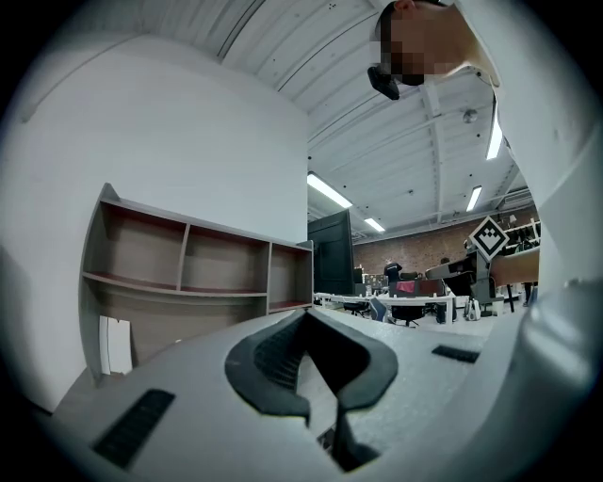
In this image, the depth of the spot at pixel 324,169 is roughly 234.6 cm.
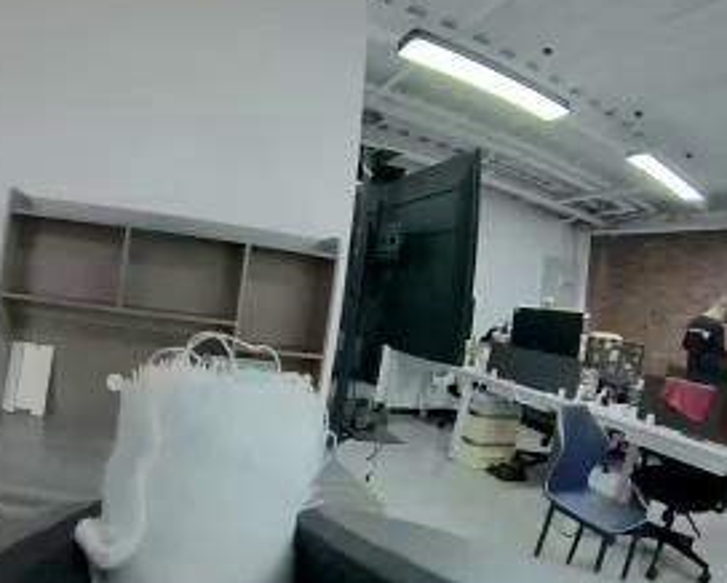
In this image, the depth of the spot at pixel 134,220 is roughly 95.3 cm.
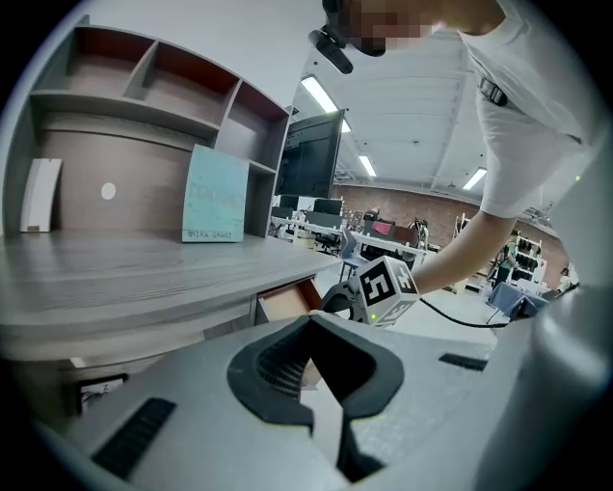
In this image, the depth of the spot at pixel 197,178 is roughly 30.0 cm.
